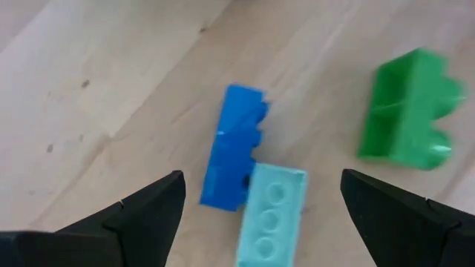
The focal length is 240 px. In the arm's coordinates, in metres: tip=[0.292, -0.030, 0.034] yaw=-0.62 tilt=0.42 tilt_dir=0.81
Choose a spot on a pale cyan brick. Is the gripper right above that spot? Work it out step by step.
Pale cyan brick: pixel (271, 215)
Going straight down, the gripper lands at: (253, 172)
Gap right in the picture ≈ 0.011 m
Gap up in the picture ≈ -0.026 m
Picture right, in the arm's axes = (cos(yaw), sin(yaw)) = (cos(-0.62), sin(-0.62)) = (0.814, -0.581)
Picture up, in the arm's axes = (-sin(yaw), cos(yaw)) = (0.581, 0.814)
Move = gap right × picture right + gap up × picture up = 0.011 × (0.814, -0.581) + (-0.026) × (0.581, 0.814) = (-0.006, -0.028) m
Target = tip + move = (0.292, -0.030) + (-0.006, -0.028) = (0.286, -0.058) m
Distance to move = √((-0.006)² + (-0.028)²) = 0.029 m
Lined up (within 0.02 m)? 0.029 ≥ 0.02, so no
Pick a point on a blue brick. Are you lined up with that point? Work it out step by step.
Blue brick: pixel (234, 147)
Going straight down, the gripper lands at: (253, 172)
Gap right in the picture ≈ -0.011 m
Gap up in the picture ≈ 0.014 m
Picture right, in the arm's axes = (cos(yaw), sin(yaw)) = (cos(-0.62), sin(-0.62)) = (0.814, -0.581)
Picture up, in the arm's axes = (-sin(yaw), cos(yaw)) = (0.581, 0.814)
Move = gap right × picture right + gap up × picture up = -0.011 × (0.814, -0.581) + 0.014 × (0.581, 0.814) = (-0.001, 0.018) m
Target = tip + move = (0.292, -0.030) + (-0.001, 0.018) = (0.291, -0.012) m
Distance to move = √((-0.001)² + 0.018²) = 0.018 m
Lined up (within 0.02 m)? 0.018 < 0.02, so yes
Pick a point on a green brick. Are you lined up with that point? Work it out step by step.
Green brick: pixel (408, 111)
Going straight down, the gripper lands at: (253, 172)
Gap right in the picture ≈ 0.081 m
Gap up in the picture ≈ 0.032 m
Picture right, in the arm's axes = (cos(yaw), sin(yaw)) = (cos(-0.62), sin(-0.62)) = (0.814, -0.581)
Picture up, in the arm's axes = (-sin(yaw), cos(yaw)) = (0.581, 0.814)
Move = gap right × picture right + gap up × picture up = 0.081 × (0.814, -0.581) + 0.032 × (0.581, 0.814) = (0.085, -0.021) m
Target = tip + move = (0.292, -0.030) + (0.085, -0.021) = (0.377, -0.051) m
Distance to move = √(0.085² + (-0.021)²) = 0.088 m
Lined up (within 0.02 m)? 0.088 ≥ 0.02, so no
